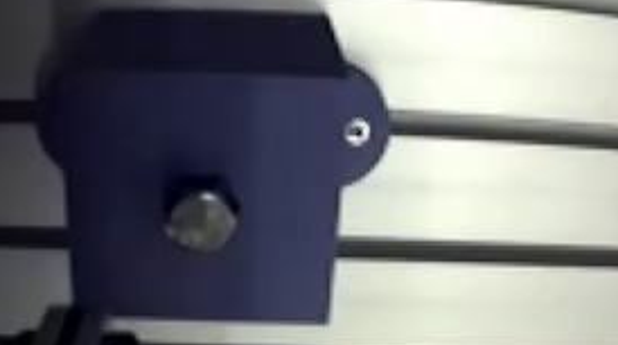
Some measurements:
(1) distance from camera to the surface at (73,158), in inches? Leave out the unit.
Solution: 8.8
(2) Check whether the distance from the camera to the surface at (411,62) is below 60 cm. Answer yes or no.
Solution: Yes
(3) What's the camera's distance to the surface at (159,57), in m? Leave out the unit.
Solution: 0.226
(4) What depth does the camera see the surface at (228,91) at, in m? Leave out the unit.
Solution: 0.218
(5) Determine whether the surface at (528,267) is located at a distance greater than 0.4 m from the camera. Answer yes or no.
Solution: No
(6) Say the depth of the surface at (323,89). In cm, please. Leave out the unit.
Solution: 22.0
